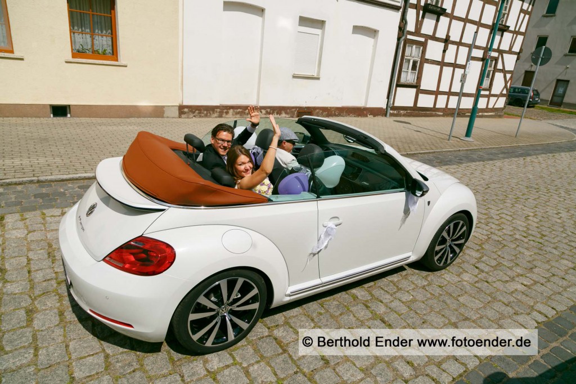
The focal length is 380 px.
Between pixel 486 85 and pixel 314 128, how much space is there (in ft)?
70.6

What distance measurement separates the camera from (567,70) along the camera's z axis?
31984 mm

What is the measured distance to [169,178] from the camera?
2.63 m

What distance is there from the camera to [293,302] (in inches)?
139

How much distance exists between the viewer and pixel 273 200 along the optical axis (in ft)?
9.71

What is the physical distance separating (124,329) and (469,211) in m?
3.65

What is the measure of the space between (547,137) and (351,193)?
16.5 metres

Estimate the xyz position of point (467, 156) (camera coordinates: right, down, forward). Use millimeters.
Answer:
(5029, -1003, 10703)

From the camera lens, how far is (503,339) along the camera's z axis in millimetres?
3273

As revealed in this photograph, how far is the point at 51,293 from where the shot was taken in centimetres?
329

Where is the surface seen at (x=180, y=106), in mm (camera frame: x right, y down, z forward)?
(-3255, -2575, 11523)

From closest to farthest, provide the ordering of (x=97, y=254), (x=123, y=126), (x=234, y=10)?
1. (x=97, y=254)
2. (x=123, y=126)
3. (x=234, y=10)

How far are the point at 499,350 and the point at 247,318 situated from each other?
2.10 m

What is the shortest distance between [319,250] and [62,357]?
1990mm

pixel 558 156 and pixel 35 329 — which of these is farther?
pixel 558 156

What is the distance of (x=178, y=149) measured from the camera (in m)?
3.89

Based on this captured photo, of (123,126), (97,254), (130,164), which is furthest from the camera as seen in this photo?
(123,126)

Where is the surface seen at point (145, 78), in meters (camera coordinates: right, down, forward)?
(-4.00, -3.18, 10.70)

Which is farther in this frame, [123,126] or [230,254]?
[123,126]

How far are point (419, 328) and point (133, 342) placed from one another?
2.34 metres

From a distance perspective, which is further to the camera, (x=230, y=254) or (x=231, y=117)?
(x=231, y=117)

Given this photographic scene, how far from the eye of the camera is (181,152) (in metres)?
3.85

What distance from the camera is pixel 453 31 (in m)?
18.2
